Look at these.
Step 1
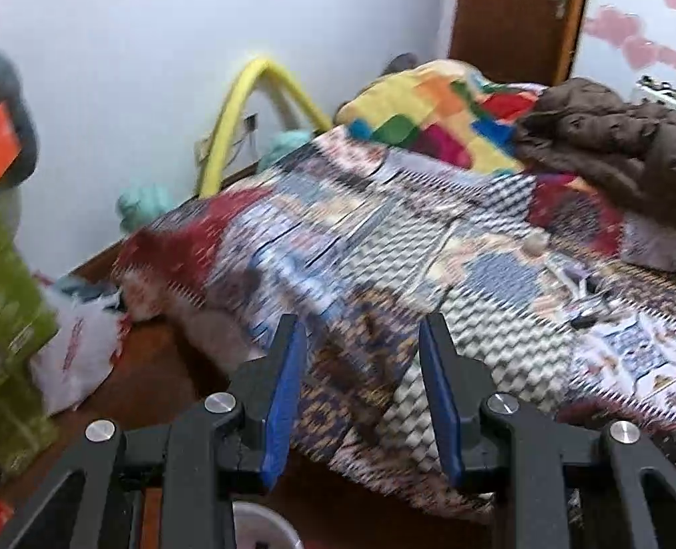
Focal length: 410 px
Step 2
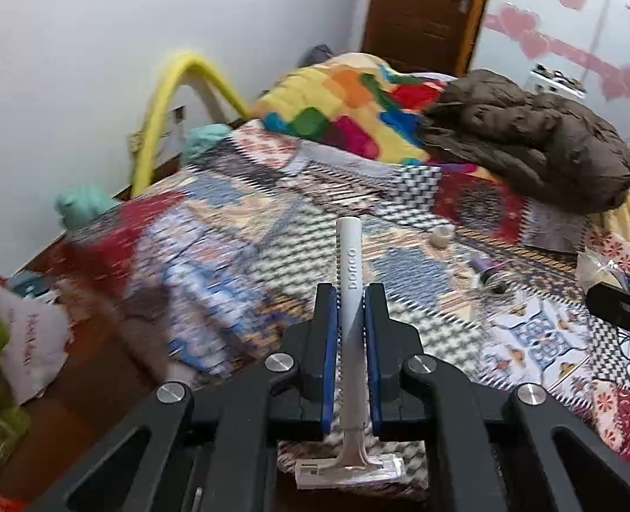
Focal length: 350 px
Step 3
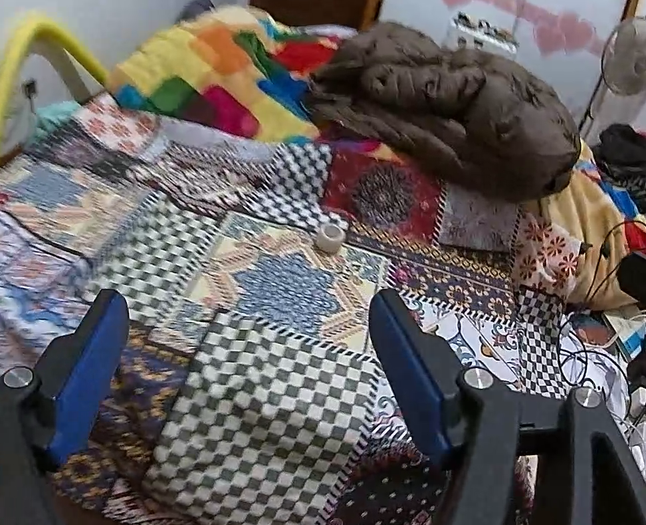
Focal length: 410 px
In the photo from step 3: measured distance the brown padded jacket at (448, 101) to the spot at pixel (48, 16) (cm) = 128.7
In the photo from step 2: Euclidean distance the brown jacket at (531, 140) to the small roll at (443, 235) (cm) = 31.2
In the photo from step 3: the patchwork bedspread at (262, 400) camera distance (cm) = 39.5
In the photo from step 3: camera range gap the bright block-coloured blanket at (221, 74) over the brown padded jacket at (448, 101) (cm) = 12.8
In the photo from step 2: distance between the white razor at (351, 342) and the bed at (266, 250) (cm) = 43.6
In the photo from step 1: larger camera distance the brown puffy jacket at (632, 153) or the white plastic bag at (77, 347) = white plastic bag
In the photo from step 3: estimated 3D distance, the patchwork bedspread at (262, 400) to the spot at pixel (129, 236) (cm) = 26.8
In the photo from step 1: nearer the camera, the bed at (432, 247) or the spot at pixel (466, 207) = bed at (432, 247)
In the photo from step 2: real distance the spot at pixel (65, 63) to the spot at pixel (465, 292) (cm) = 118.4
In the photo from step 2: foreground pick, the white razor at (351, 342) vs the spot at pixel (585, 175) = white razor at (351, 342)
